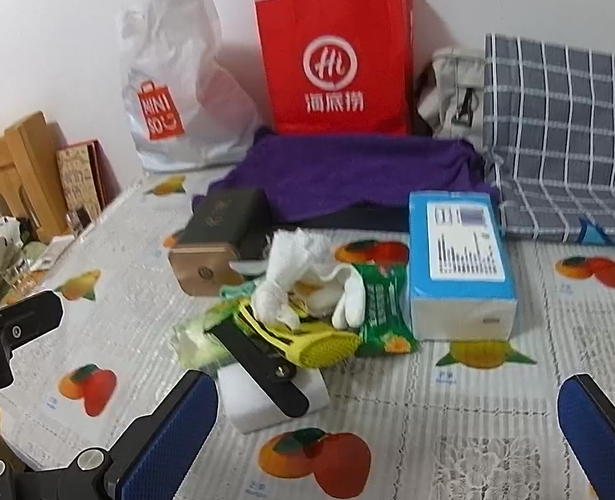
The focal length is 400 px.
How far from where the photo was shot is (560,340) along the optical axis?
30.4 centimetres

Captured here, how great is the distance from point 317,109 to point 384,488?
0.551 metres

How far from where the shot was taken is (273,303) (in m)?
0.306

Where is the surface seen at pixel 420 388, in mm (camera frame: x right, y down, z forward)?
(87, 111, 298)

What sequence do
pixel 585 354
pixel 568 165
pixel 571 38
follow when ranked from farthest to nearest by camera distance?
1. pixel 571 38
2. pixel 568 165
3. pixel 585 354

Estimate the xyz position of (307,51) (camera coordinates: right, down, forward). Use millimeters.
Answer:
(-11, -306, 569)

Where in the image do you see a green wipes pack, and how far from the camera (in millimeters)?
(384,312), 363 millimeters

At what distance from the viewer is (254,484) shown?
0.258 metres

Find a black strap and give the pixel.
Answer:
(260, 364)

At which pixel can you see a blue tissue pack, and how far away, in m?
(459, 260), 0.327 m

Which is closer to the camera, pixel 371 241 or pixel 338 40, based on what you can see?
pixel 371 241

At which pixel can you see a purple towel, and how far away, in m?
[355,176], 0.578 m

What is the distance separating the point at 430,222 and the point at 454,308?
102 mm

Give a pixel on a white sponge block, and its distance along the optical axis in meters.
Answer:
(249, 403), 0.285 meters

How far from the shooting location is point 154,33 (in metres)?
0.523

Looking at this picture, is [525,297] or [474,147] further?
[474,147]

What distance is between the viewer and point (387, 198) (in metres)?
0.520

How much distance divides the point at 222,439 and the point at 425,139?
1.652ft

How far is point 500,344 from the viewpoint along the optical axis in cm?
31.8

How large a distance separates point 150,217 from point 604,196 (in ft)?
2.202

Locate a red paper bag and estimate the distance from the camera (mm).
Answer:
[338, 58], 562 mm

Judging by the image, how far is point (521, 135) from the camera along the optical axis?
47.5 cm

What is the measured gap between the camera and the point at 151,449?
3.06 inches
